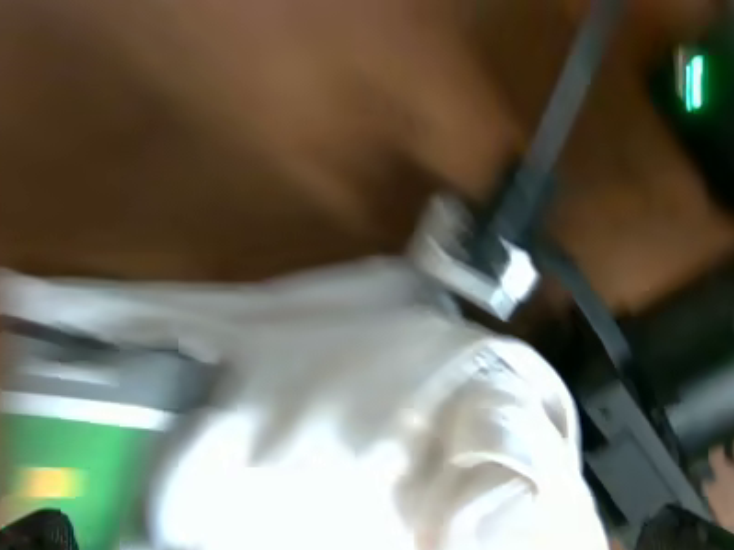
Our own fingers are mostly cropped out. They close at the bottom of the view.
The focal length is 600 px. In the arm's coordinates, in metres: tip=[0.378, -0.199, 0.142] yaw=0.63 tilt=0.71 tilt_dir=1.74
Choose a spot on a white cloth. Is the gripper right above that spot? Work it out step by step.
White cloth: pixel (378, 508)
Spot straight below the gripper: (229, 478)
Gap right in the image ≈ 0.044 m
Gap up in the image ≈ -0.008 m
Image right, in the arm's axes = (cos(yaw), sin(yaw)) = (cos(0.63), sin(0.63)) = (0.808, 0.589)
Image up, in the arm's axes = (-sin(yaw), cos(yaw)) = (-0.589, 0.808)
Move = gap right × image right + gap up × image up = 0.044 × (0.808, 0.589) + (-0.008) × (-0.589, 0.808) = (0.040, 0.019) m
Target = tip + move = (0.378, -0.199) + (0.040, 0.019) = (0.418, -0.180) m
Distance to move = √(0.040² + 0.019²) = 0.044 m
Lined up (within 0.02 m)? 0.044 ≥ 0.02, so no
